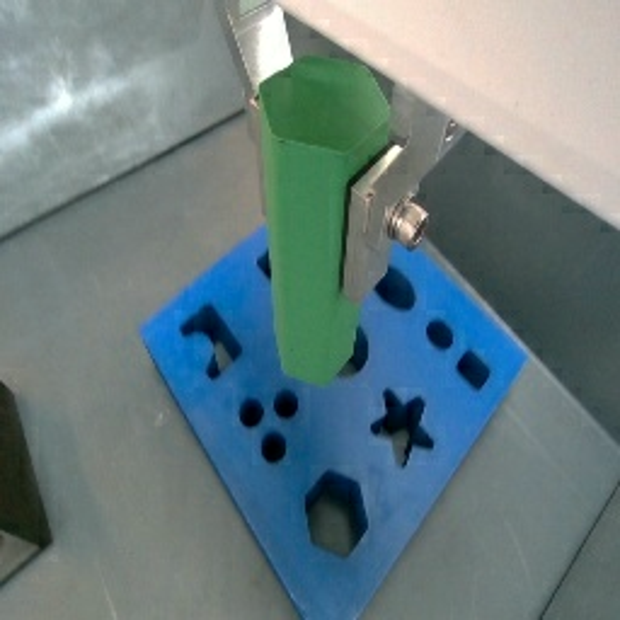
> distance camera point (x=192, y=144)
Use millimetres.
Looks like 488 millimetres.
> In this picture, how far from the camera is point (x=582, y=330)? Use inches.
Somewhere near 12.8 inches.
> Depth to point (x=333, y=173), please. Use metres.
Close to 0.108 metres.
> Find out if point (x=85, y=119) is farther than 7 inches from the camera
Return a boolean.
true
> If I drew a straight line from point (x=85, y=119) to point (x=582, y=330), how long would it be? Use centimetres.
54.0 centimetres or so.
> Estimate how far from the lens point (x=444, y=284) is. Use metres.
That's 0.334 metres.
